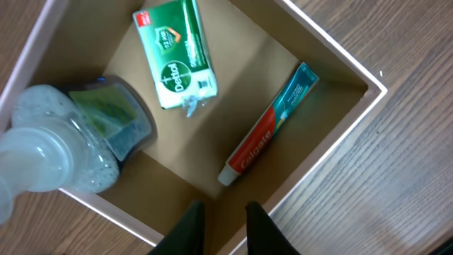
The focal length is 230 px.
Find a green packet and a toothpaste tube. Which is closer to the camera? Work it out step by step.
Green packet: at (168, 22), depth ≈ 19.5 cm
Toothpaste tube: at (304, 78), depth ≈ 22.9 cm
Comparison: 19.5 < 22.9
Closer: green packet
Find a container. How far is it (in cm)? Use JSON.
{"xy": [265, 37], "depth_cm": 22.4}
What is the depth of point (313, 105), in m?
0.210
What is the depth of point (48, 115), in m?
0.140
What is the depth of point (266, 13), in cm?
16.5
